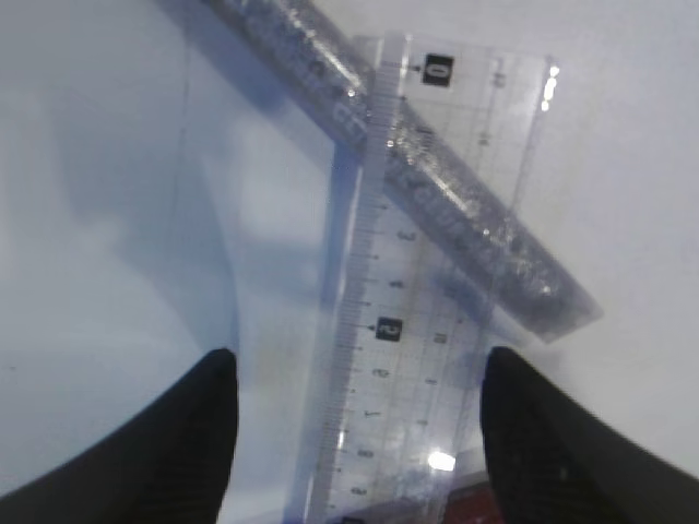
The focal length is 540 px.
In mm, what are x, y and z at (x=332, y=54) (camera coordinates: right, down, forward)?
(-3, -34, 96)

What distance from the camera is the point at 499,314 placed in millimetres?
121

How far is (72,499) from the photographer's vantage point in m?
0.066

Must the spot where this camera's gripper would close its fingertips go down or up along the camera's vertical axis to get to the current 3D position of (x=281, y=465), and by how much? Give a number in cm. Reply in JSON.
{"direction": "down", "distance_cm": 2.4}

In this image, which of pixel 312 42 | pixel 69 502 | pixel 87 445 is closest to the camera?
pixel 69 502

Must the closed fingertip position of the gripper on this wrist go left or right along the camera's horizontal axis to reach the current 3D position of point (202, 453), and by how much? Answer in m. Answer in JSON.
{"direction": "left", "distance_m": 0.029}

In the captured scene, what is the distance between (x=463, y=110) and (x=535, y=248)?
0.033 metres

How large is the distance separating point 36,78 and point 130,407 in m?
0.077

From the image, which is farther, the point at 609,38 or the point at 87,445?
the point at 87,445

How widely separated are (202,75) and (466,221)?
0.195ft

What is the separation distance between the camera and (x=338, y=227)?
115 mm

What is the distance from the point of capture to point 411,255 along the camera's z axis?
0.106 metres

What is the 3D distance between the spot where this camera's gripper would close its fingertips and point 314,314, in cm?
1.9

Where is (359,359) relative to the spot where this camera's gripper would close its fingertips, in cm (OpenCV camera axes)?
(0.0, -0.7, -0.7)

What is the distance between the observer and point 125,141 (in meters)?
0.112

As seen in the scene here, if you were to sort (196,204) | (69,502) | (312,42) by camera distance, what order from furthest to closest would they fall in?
(196,204) > (312,42) > (69,502)

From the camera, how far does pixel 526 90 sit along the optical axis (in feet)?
0.330

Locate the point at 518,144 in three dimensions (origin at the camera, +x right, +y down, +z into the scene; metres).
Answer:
(0.032, -0.019, 0.103)

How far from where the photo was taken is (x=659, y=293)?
0.118 meters

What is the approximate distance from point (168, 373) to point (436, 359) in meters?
0.064

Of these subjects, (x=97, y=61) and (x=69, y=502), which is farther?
(x=97, y=61)

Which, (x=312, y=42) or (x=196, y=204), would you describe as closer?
(x=312, y=42)

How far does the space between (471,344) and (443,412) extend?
1.7 centimetres

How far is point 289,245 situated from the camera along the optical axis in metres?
0.118

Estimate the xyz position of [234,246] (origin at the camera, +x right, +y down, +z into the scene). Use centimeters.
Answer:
(-2.6, 0.1, 11.8)

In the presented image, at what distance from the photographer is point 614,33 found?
10.2cm
